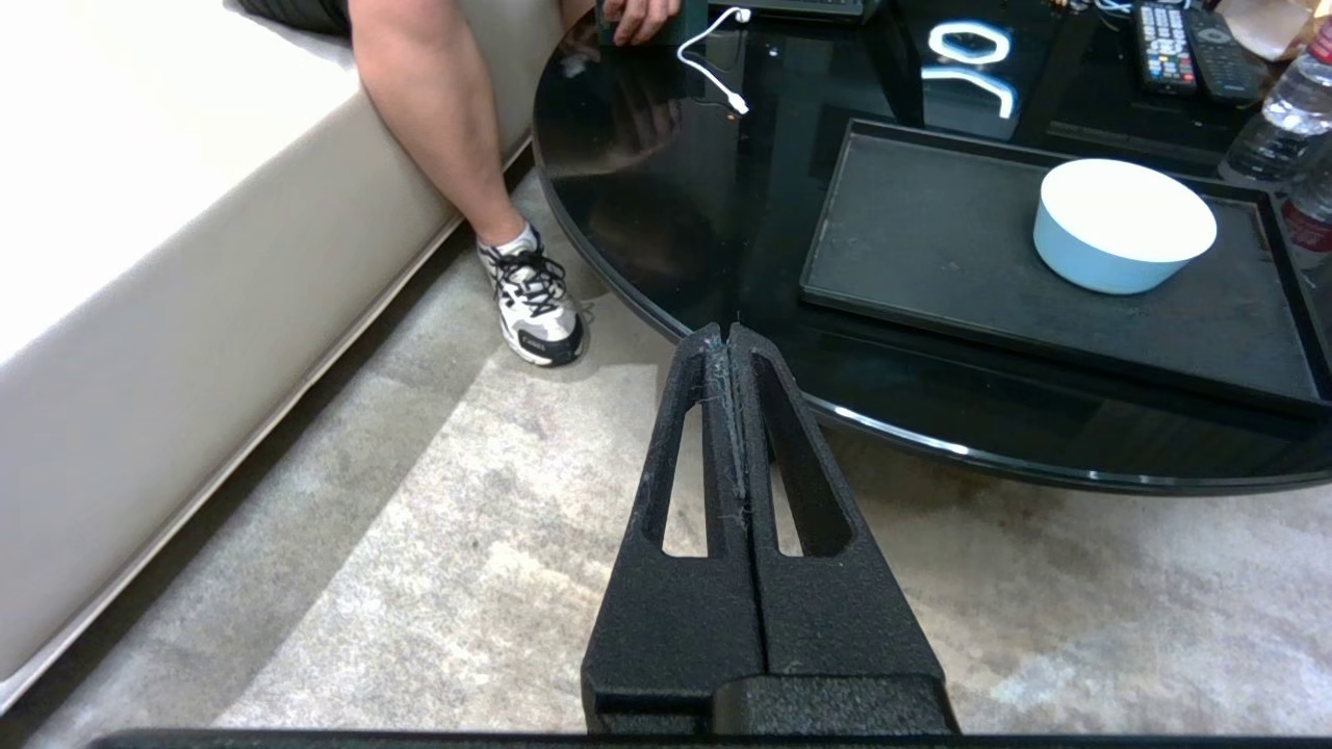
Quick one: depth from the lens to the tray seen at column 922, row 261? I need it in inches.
roughly 21.0 inches
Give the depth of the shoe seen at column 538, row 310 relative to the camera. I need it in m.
roughly 0.988 metres
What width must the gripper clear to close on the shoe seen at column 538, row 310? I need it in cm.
roughly 10.3 centimetres
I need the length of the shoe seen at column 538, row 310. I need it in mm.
roughly 195 millimetres
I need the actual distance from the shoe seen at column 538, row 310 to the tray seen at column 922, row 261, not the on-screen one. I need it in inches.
roughly 23.5 inches
